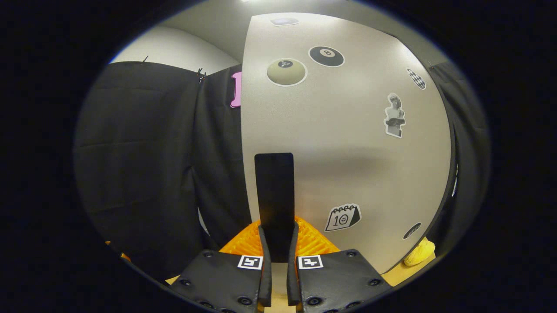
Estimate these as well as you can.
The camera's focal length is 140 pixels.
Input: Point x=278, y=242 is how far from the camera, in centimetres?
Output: The depth is 10.8 cm.
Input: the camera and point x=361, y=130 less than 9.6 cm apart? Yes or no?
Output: no
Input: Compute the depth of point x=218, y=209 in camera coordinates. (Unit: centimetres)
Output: Its depth is about 90.1 cm.
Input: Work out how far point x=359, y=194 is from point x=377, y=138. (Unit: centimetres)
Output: About 7.5 cm.
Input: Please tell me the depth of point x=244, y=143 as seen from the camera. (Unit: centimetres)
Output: Roughly 13.6 cm.
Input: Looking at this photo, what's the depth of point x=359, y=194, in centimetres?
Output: 13.5 cm.
